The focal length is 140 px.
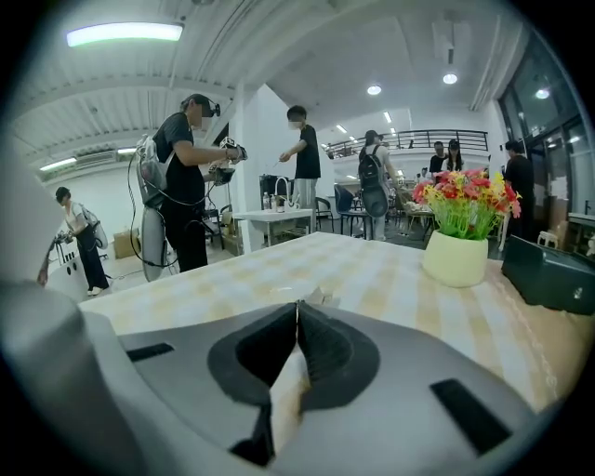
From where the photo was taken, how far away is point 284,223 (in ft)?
3.674

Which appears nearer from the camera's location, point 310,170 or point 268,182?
point 310,170

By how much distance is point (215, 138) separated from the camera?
2768mm

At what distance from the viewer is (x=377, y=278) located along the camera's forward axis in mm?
189

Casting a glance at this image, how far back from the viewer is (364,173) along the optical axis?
1615mm

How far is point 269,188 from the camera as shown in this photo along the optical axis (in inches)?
84.17

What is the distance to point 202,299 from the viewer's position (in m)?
0.158

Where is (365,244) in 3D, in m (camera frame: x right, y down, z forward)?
(0.195, 0.029, 0.365)

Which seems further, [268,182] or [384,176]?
[268,182]

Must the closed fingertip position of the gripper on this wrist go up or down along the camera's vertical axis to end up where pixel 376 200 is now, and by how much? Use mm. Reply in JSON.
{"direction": "up", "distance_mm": 468}

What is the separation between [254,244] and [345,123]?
7336 mm

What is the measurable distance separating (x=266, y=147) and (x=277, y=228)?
2.095 metres

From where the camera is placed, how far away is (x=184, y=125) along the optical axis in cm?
52.0

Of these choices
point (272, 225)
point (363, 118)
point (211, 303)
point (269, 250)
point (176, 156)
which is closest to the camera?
point (211, 303)

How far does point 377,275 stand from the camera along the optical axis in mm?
198

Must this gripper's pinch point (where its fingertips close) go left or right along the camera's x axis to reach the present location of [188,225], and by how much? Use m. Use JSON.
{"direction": "left", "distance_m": 0.572}

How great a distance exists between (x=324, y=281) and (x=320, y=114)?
8385 millimetres

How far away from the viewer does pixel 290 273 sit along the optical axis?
0.234m

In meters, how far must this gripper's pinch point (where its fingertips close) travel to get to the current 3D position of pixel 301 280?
0.106

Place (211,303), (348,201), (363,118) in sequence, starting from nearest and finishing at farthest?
(211,303) → (348,201) → (363,118)

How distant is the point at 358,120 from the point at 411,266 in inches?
307.02

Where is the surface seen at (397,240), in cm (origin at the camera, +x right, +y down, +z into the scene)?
(154.1, 10.0, 184.9)

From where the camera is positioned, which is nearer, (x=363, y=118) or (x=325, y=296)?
(x=325, y=296)

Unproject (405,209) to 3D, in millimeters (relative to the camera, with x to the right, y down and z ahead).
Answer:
(1331, -292, 1426)

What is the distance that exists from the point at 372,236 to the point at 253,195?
1.710 metres

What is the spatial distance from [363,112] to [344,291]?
7.786 m

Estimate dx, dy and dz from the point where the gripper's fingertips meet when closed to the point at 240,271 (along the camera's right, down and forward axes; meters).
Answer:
(-0.096, 0.018, 0.140)
